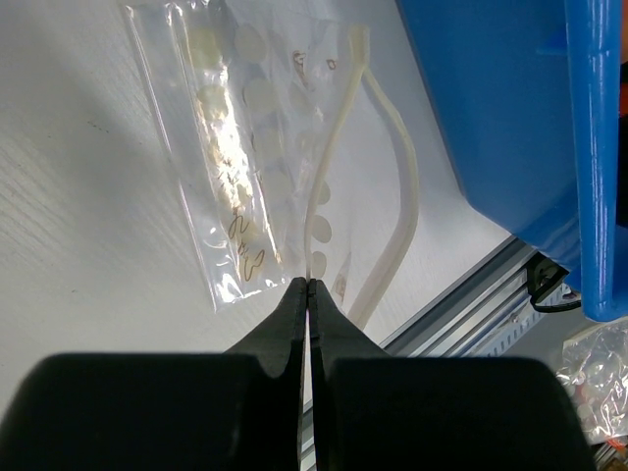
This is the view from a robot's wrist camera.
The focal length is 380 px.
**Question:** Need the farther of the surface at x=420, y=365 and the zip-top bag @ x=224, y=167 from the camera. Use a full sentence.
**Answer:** Between the surface at x=420, y=365 and the zip-top bag @ x=224, y=167, the greater distance from the camera belongs to the zip-top bag @ x=224, y=167.

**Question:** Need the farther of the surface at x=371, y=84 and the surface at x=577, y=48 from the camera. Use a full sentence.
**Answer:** Between the surface at x=371, y=84 and the surface at x=577, y=48, the greater distance from the camera belongs to the surface at x=371, y=84.

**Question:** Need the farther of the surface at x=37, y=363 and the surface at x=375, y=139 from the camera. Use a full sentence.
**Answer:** Between the surface at x=37, y=363 and the surface at x=375, y=139, the greater distance from the camera belongs to the surface at x=375, y=139.

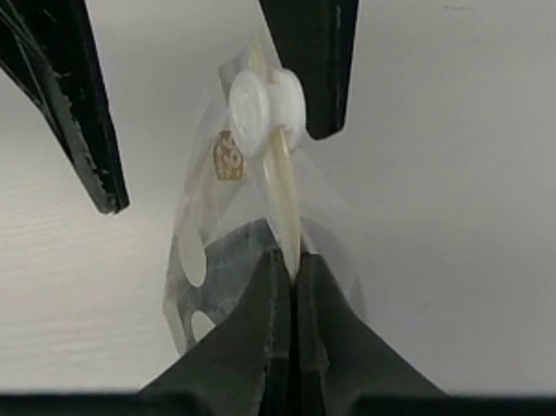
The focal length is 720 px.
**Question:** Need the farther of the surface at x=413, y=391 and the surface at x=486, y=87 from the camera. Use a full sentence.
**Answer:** Between the surface at x=413, y=391 and the surface at x=486, y=87, the greater distance from the camera belongs to the surface at x=486, y=87.

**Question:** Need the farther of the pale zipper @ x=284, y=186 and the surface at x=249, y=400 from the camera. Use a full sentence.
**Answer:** Between the pale zipper @ x=284, y=186 and the surface at x=249, y=400, the greater distance from the camera belongs to the pale zipper @ x=284, y=186.

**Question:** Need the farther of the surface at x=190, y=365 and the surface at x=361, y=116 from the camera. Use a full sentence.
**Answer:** Between the surface at x=190, y=365 and the surface at x=361, y=116, the greater distance from the camera belongs to the surface at x=361, y=116.

